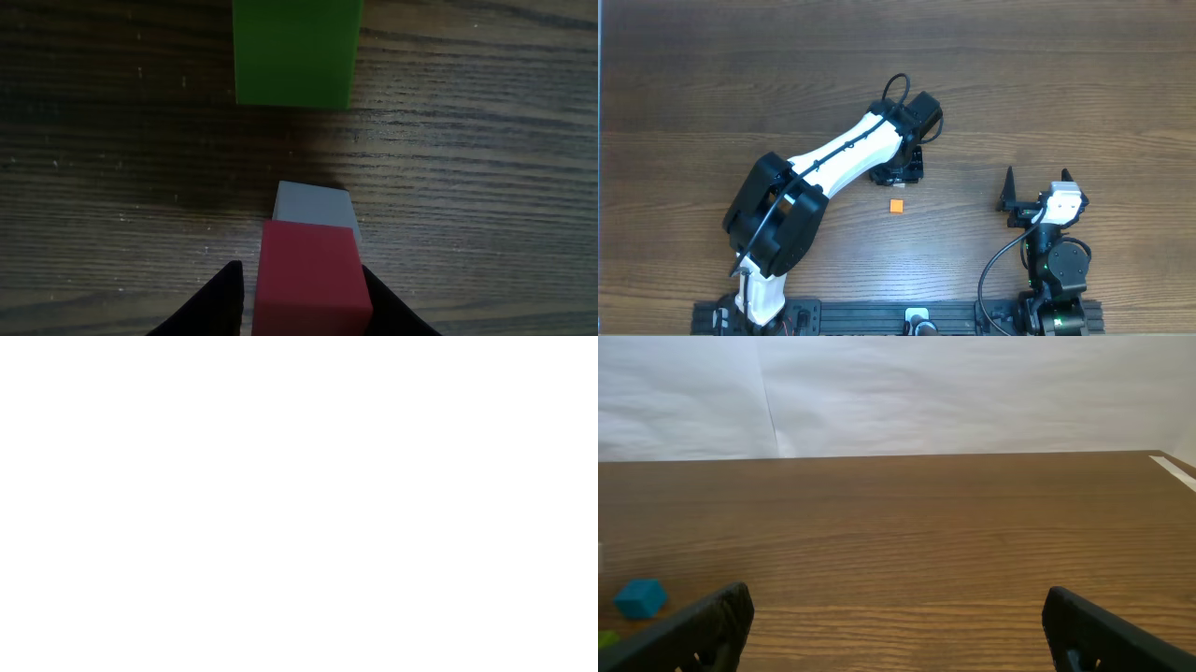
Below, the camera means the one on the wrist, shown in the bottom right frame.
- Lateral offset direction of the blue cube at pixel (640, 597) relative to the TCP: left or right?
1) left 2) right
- 1) left
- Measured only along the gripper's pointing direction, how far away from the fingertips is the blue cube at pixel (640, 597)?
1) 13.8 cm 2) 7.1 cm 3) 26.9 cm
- 1) 13.8 cm
